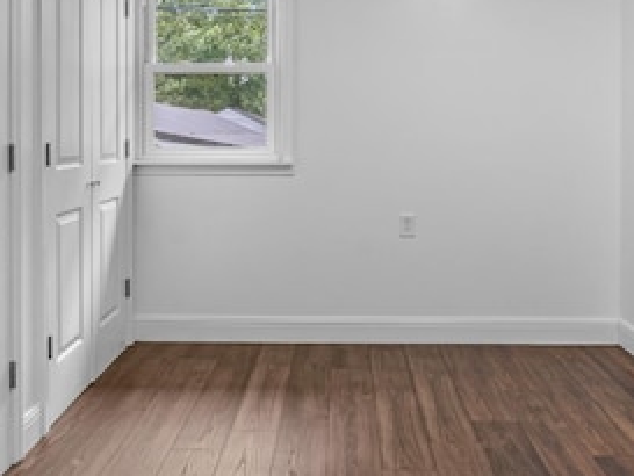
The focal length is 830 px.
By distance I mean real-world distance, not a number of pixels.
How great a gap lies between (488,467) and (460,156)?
6.82ft

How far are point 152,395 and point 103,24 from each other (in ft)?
5.82

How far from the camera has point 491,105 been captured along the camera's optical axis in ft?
15.0

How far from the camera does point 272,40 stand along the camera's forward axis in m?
4.58

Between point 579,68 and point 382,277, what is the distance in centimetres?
160

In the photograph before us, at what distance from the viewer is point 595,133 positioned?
457cm

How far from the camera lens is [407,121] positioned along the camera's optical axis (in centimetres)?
460

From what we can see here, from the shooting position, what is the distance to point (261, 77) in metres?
4.65

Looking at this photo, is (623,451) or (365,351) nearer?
(623,451)

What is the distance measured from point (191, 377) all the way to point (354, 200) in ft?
4.34

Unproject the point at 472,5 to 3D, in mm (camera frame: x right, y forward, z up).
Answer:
(871, 4517, 1300)

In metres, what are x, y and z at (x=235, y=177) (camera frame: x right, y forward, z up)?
(-0.45, 4.64, 0.35)

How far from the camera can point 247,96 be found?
15.3ft

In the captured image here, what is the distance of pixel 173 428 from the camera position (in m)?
3.40

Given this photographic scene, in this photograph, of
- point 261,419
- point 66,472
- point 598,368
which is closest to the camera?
point 66,472

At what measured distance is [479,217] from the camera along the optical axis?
15.2 ft

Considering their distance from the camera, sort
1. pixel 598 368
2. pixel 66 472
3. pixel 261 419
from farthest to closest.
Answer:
pixel 598 368
pixel 261 419
pixel 66 472

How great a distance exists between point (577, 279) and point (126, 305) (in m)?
2.50

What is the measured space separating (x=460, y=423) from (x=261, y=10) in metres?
2.52

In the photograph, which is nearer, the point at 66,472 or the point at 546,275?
the point at 66,472

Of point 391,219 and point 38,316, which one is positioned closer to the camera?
point 38,316

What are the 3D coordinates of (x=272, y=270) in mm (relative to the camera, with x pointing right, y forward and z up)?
(-246, 4694, -174)

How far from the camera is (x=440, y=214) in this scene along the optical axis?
464 centimetres
